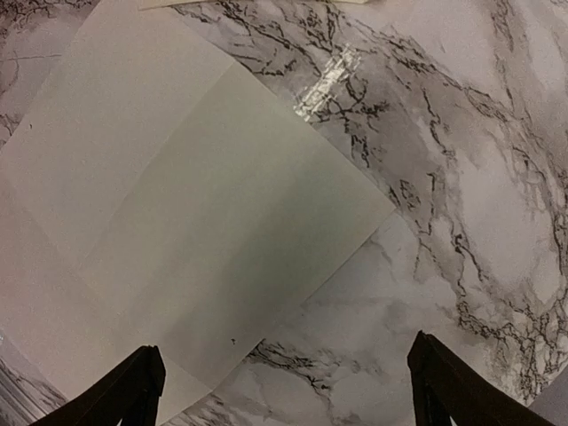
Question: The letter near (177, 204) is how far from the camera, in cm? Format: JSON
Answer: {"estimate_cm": 13.5}

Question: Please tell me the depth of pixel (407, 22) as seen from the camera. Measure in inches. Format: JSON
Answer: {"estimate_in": 4.5}

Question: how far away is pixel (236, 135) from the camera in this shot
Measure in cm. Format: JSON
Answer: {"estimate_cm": 12.8}

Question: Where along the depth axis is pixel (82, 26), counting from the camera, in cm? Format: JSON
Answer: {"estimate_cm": 12.4}

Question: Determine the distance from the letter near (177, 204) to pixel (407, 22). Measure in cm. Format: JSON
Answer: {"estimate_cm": 13.6}

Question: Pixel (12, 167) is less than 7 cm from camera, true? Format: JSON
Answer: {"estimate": false}

